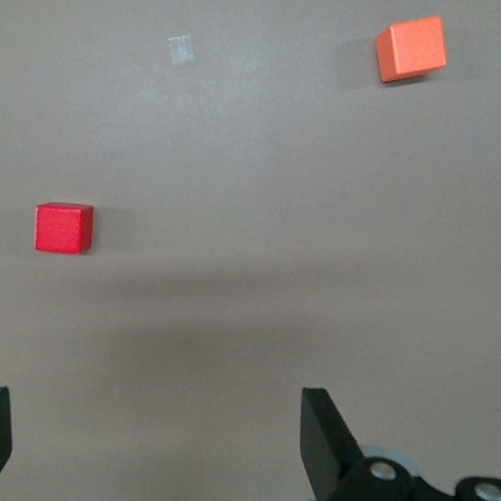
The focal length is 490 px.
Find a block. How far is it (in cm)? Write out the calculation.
Pixel: (411, 45)
Edge pixels: (405, 22), (416, 76)
Apparent size = √((416 - 405)² + (76 - 22)²) = 55 px
Real size ≈ 5.3 cm
Depth = focal length · real size / apparent size = 490 · 5.3 / 55 = 47.2 cm
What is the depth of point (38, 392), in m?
0.591
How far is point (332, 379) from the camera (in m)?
0.570
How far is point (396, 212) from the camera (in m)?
0.546
